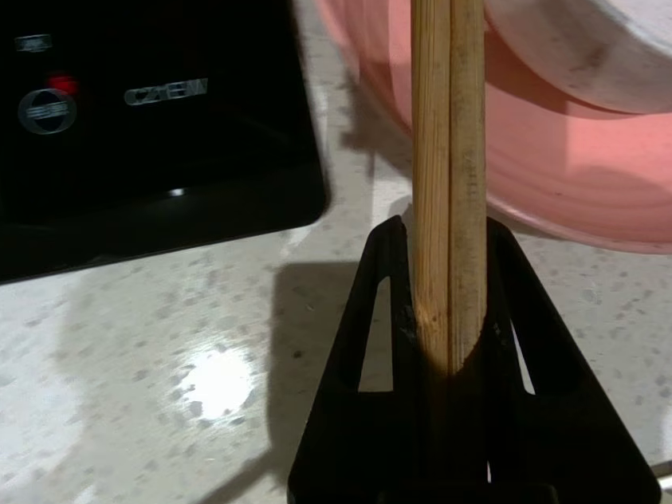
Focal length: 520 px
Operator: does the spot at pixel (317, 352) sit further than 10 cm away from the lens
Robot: Yes
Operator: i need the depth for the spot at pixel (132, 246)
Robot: 16.1 cm
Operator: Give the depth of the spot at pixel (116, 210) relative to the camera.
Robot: 16.2 cm
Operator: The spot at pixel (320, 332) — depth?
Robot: 15.3 cm
